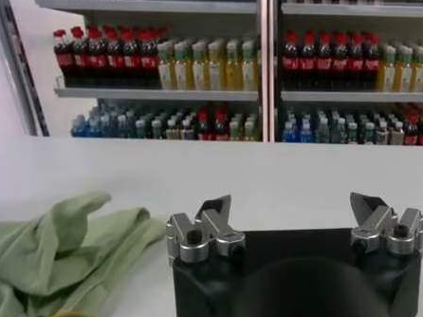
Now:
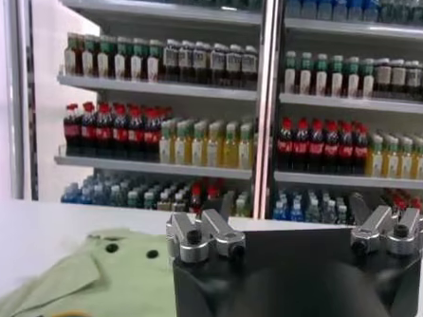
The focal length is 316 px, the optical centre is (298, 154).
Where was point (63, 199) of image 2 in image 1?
[72, 133]
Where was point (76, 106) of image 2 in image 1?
[64, 33]
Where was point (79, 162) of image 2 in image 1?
[80, 94]
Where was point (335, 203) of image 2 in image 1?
[345, 121]
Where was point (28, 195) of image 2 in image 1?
[39, 130]
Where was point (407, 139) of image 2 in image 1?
[422, 49]
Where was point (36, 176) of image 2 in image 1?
[41, 110]
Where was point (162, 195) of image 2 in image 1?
[170, 123]
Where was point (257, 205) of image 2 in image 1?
[266, 126]
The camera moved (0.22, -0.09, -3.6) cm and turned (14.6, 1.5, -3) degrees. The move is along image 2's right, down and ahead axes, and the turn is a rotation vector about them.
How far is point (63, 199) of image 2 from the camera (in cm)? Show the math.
Match in image 1: (72, 133)
Lens distortion: small
Corrected for the turn = (72, 133) rotated by (-14.6, -1.5, 3) degrees = (56, 202)
Disparity in x = 56 − 63 = -7 px, too small to triangulate
Depth ≈ 141.8 cm
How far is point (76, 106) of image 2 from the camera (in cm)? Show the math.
Match in image 1: (64, 33)
Lens distortion: small
Corrected for the turn = (64, 33) rotated by (-14.6, -1.5, 3) degrees = (71, 106)
Disparity in x = 71 − 76 = -5 px, too small to triangulate
Depth ≈ 143.2 cm
